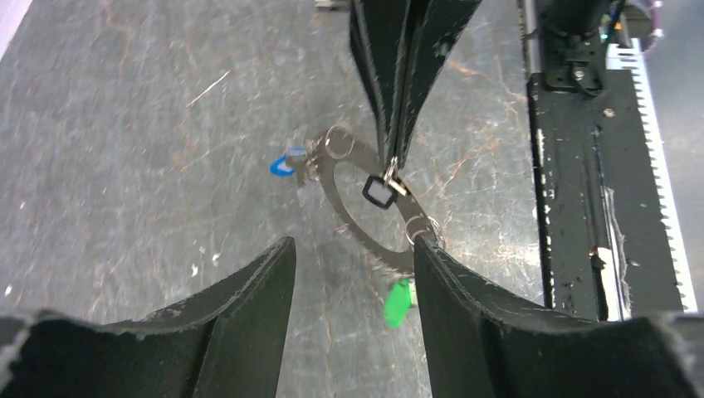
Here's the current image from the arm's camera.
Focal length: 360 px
Question: Who is nearer to the camera, the table at pixel (124, 149) or the green key at pixel (398, 303)?
Answer: green key

Question: Checking: how far is the spot at (437, 129) from my camera right now (cm)? No need to be exact. Digits only.
Answer: 41

Question: What depth does the camera see the spot at (17, 82) at (cm)? No need to be exact. Digits only.
Answer: 48

Question: Can you measure the table at pixel (124, 149) to the green key at pixel (398, 303) (cm)? No need to be exact. Digits only.
Answer: 37

Question: Compute the depth of the spot at (413, 274) in camera coordinates. (Unit: cm) No need to be exact. Digits only.
Answer: 36

